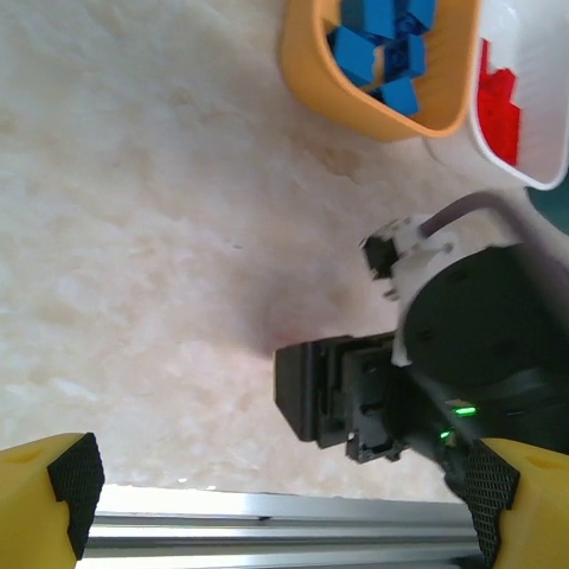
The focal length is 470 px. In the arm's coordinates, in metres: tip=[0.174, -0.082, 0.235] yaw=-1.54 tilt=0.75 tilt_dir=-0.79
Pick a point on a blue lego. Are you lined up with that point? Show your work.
Blue lego: pixel (352, 50)
Going straight down, the gripper lands at: (71, 352)
Gap right in the image ≈ 0.191 m
Gap up in the image ≈ 0.227 m
Image right, in the arm's axes = (cos(yaw), sin(yaw)) = (cos(-1.54), sin(-1.54)) = (0.031, -1.000)
Image up, in the arm's axes = (-sin(yaw), cos(yaw)) = (1.000, 0.031)
Move = gap right × image right + gap up × image up = 0.191 × (0.031, -1.000) + 0.227 × (1.000, 0.031) = (0.233, -0.184) m
Goal = tip + move = (0.174, -0.082) + (0.233, -0.184) = (0.407, -0.266) m
Distance to move = √(0.233² + (-0.184)²) = 0.297 m
Lined up (within 0.02 m)? 0.297 ≥ 0.02, so no
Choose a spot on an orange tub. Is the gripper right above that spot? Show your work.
Orange tub: pixel (315, 80)
Going straight down, the gripper lands at: (71, 352)
Gap right in the image ≈ 0.151 m
Gap up in the image ≈ 0.190 m
Image right, in the arm's axes = (cos(yaw), sin(yaw)) = (cos(-1.54), sin(-1.54)) = (0.031, -1.000)
Image up, in the arm's axes = (-sin(yaw), cos(yaw)) = (1.000, 0.031)
Move = gap right × image right + gap up × image up = 0.151 × (0.031, -1.000) + 0.190 × (1.000, 0.031) = (0.195, -0.145) m
Goal = tip + move = (0.174, -0.082) + (0.195, -0.145) = (0.369, -0.227) m
Distance to move = √(0.195² + (-0.145)²) = 0.243 m
Lined up (within 0.02 m)? 0.243 ≥ 0.02, so no
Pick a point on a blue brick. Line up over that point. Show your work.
Blue brick: pixel (397, 94)
Going straight down, the gripper lands at: (71, 352)
Gap right in the image ≈ 0.241 m
Gap up in the image ≈ 0.205 m
Image right, in the arm's axes = (cos(yaw), sin(yaw)) = (cos(-1.54), sin(-1.54)) = (0.031, -1.000)
Image up, in the arm's axes = (-sin(yaw), cos(yaw)) = (1.000, 0.031)
Move = gap right × image right + gap up × image up = 0.241 × (0.031, -1.000) + 0.205 × (1.000, 0.031) = (0.212, -0.235) m
Goal = tip + move = (0.174, -0.082) + (0.212, -0.235) = (0.386, -0.317) m
Distance to move = √(0.212² + (-0.235)²) = 0.316 m
Lined up before the move (within 0.02 m)? 0.316 ≥ 0.02, so no
